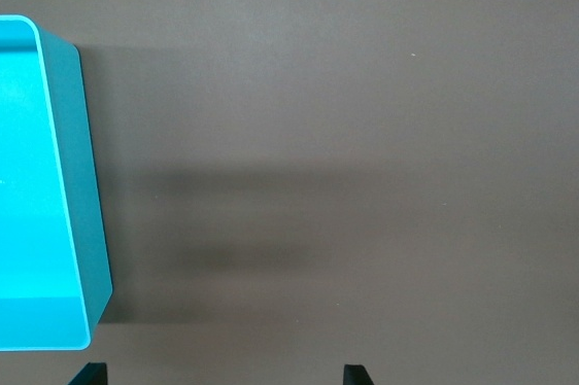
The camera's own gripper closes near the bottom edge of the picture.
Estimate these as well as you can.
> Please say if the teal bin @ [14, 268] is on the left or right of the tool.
Left
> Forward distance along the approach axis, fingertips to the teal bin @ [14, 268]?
Around 33.8 cm
